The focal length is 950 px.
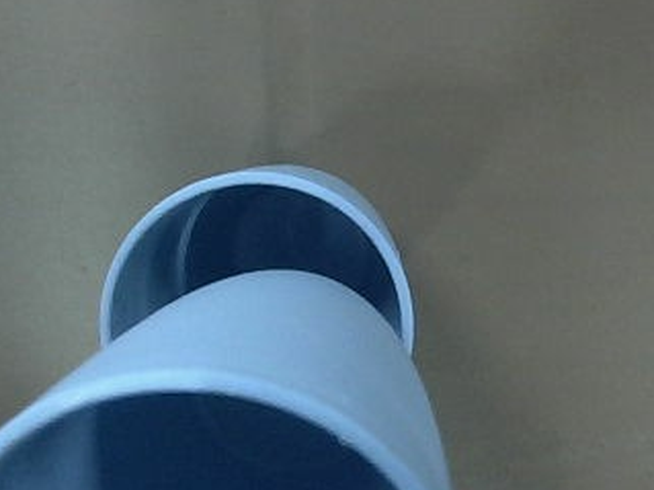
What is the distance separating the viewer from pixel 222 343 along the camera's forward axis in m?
0.152

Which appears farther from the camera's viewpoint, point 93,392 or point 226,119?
point 226,119

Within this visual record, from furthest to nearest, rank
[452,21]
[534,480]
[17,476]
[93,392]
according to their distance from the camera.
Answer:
[534,480] > [452,21] > [17,476] > [93,392]

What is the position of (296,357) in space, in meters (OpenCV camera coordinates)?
(-0.005, 0.018, 0.151)

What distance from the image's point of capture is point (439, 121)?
0.325 m

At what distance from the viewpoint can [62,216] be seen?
347 mm

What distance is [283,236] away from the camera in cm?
33.4

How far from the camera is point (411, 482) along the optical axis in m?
0.134

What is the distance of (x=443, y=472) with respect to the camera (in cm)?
15.8

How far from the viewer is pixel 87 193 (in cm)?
34.4

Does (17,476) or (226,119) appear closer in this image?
(17,476)

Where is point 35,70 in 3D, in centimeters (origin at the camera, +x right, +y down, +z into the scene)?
(-10.2, -6.1, 33.7)

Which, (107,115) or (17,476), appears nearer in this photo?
(17,476)

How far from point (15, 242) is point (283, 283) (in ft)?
0.517

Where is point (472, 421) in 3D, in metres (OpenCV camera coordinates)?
(0.053, 0.064, 0.345)

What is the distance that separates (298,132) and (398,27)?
0.050 m

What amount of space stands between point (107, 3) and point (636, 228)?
0.200m

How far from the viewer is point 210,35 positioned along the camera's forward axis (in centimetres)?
32.8

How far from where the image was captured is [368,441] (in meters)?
0.133

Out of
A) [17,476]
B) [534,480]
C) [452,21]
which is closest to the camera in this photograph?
[17,476]

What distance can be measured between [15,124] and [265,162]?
0.090 metres

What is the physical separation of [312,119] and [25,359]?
0.456 ft

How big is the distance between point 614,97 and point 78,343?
0.211 metres
